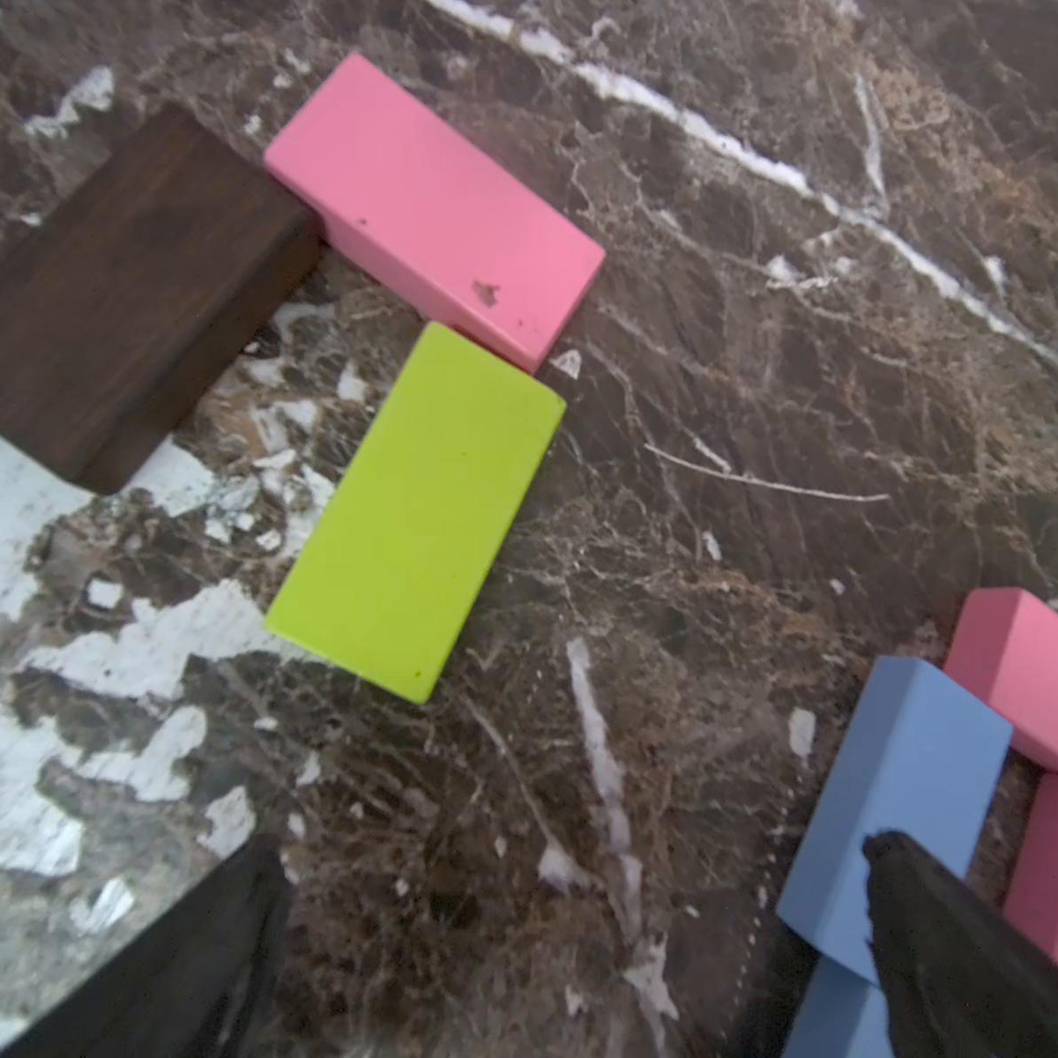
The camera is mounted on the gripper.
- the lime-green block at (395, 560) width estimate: 1.2 inches
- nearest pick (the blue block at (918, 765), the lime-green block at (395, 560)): the lime-green block
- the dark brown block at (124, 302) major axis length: 2.3 inches
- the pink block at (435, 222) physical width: 1.2 inches
